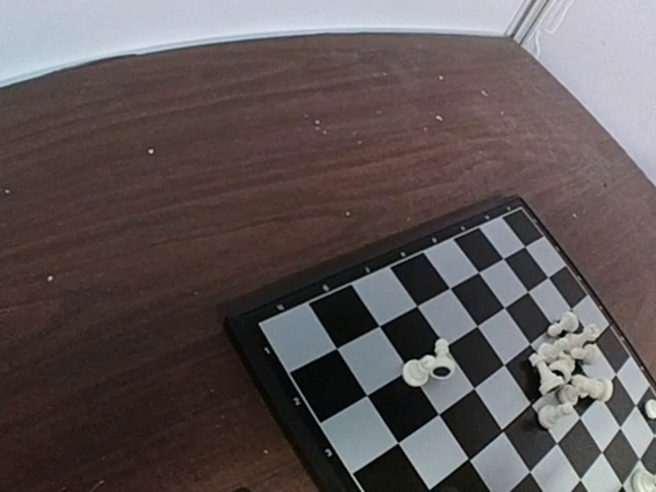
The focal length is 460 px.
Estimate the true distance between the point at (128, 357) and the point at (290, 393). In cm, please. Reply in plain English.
Around 9.3cm, point to point.
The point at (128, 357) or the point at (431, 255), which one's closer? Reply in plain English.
That would be the point at (128, 357).
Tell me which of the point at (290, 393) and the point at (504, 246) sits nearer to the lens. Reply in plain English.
Pretty sure it's the point at (290, 393).
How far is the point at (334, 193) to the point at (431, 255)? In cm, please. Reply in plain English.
Looks like 8.8cm.
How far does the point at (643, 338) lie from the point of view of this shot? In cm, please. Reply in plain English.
Looks like 35.4cm.
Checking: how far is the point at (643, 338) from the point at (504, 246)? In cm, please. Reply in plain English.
Just about 18.1cm.
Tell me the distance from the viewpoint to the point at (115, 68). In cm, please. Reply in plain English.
36.5cm from the camera.
